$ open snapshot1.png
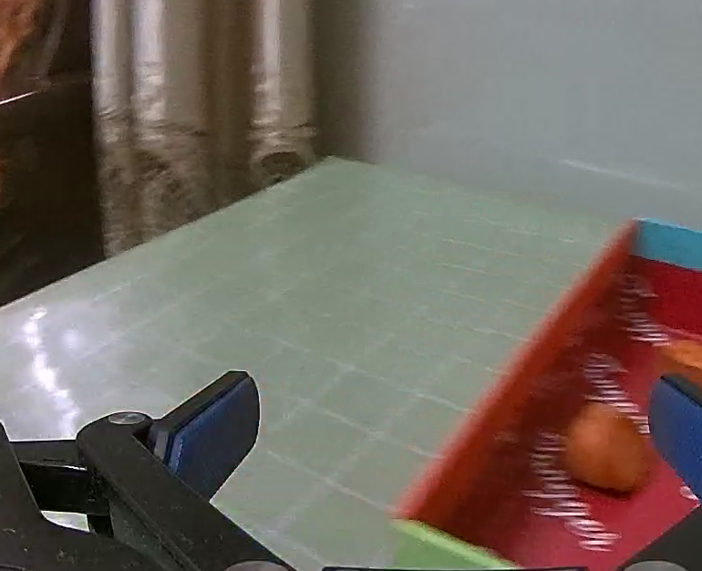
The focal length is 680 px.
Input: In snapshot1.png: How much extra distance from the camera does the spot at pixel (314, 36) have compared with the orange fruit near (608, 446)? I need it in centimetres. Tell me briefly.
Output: by 42.4 centimeters
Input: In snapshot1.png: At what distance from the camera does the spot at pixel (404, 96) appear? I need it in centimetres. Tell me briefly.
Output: Around 60.1 centimeters.
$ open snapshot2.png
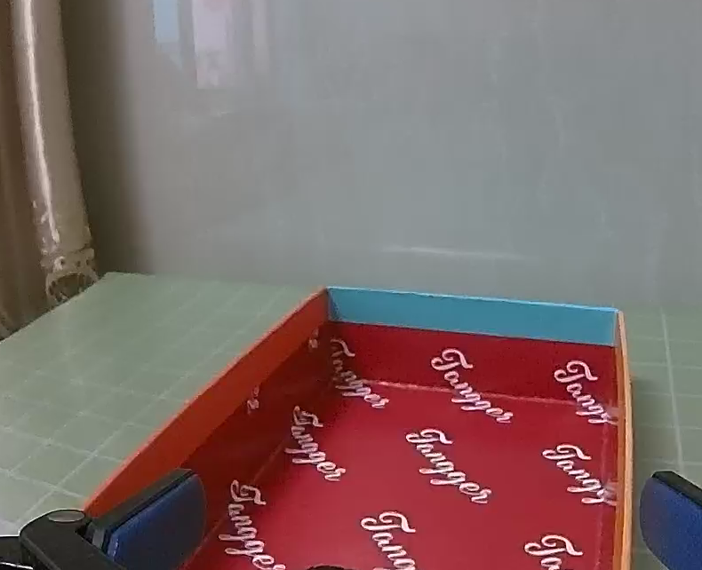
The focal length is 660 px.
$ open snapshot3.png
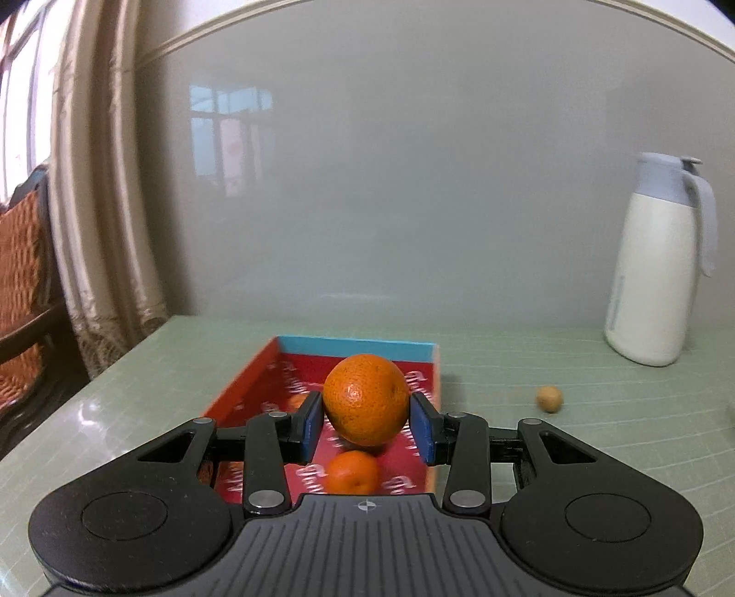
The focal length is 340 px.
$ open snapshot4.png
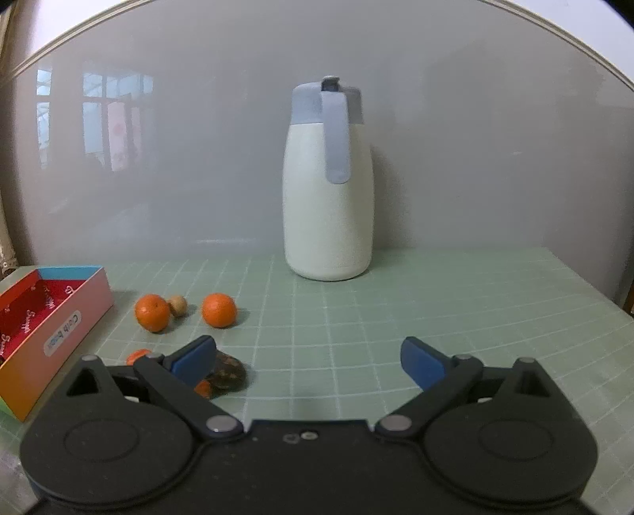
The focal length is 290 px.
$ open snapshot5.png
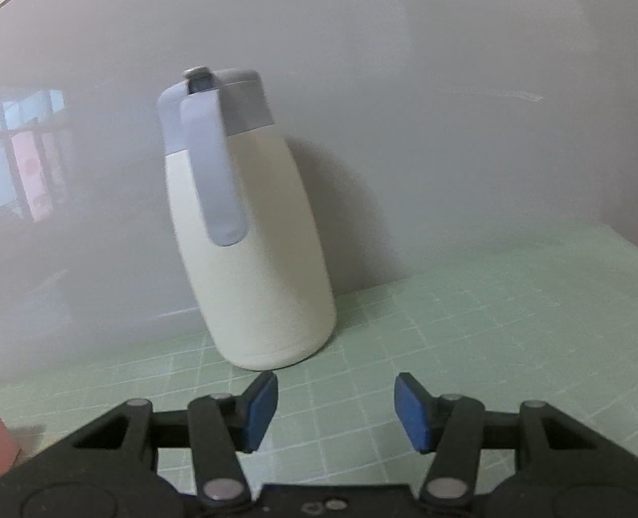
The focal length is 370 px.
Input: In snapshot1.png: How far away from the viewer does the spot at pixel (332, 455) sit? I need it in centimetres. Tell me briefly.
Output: Approximately 25.5 centimeters.
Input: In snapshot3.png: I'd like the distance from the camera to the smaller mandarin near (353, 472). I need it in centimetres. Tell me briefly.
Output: Estimated at 20.9 centimeters.
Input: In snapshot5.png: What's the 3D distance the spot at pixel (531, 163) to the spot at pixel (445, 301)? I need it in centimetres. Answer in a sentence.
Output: They're about 23.0 centimeters apart.
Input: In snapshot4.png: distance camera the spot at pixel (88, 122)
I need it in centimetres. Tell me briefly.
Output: Around 40.8 centimeters.
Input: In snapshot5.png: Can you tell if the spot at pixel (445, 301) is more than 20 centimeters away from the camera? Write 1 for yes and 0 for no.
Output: 1
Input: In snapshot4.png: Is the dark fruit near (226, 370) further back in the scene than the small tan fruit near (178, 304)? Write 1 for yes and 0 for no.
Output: 0
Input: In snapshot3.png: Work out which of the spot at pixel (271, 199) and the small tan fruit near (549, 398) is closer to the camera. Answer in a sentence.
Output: The small tan fruit near (549, 398) sits closer.
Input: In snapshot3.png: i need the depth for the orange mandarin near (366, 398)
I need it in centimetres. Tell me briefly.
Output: Looks like 12.3 centimeters.
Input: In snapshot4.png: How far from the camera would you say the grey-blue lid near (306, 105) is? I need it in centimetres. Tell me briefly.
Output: 32.1 centimeters, roughly.
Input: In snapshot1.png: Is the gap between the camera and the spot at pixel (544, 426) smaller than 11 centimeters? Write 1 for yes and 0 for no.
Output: 0
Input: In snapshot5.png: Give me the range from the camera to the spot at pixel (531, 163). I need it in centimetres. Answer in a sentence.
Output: I'd estimate 42.8 centimeters.
